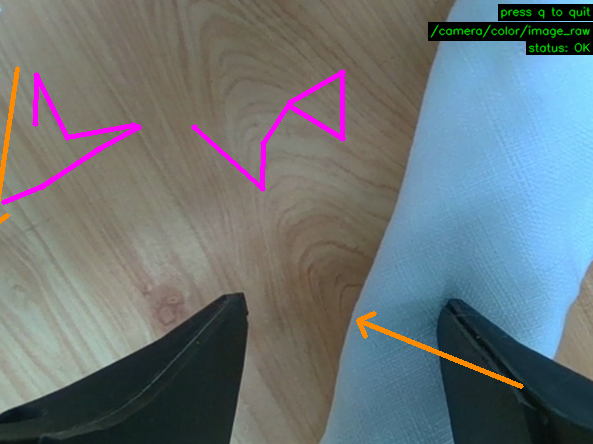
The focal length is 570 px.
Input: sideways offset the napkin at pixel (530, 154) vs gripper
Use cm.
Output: right by 4.5
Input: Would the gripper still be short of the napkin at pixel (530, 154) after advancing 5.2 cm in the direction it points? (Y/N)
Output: N
